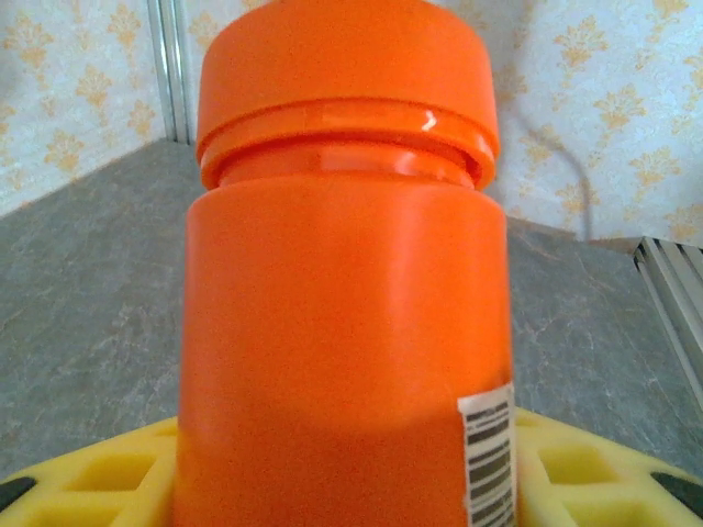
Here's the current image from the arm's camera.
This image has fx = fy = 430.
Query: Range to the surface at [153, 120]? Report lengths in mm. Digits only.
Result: 671
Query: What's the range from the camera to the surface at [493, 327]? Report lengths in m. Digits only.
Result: 0.056
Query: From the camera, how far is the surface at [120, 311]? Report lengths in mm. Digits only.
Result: 379
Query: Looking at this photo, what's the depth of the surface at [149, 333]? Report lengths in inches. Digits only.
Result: 14.3
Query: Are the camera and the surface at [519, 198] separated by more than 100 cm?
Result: no
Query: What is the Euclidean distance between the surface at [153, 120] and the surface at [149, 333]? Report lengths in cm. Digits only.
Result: 44.0
